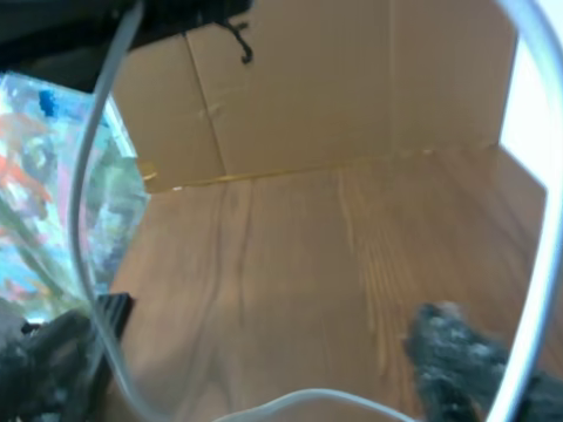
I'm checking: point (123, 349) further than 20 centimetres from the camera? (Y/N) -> Y
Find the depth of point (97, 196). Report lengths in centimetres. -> Approx. 97.8 centimetres
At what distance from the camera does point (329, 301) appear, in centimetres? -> Approx. 58.8 centimetres
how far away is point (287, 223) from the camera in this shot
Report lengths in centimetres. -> Approx. 75.9 centimetres
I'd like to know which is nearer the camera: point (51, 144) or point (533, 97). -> Point (533, 97)
